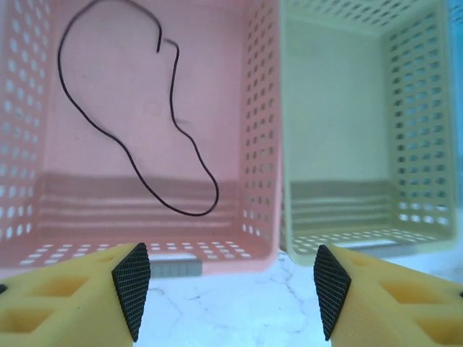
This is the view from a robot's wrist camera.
> how much do we shift the wrist sideways to center the fingers on the pink basket near column 74, row 199
(in cm)
Left by 15.0 centimeters.
> Is the gripper going to be short of the pink basket near column 74, row 199 even after moving 30 centimeters in the direction it points?
No.
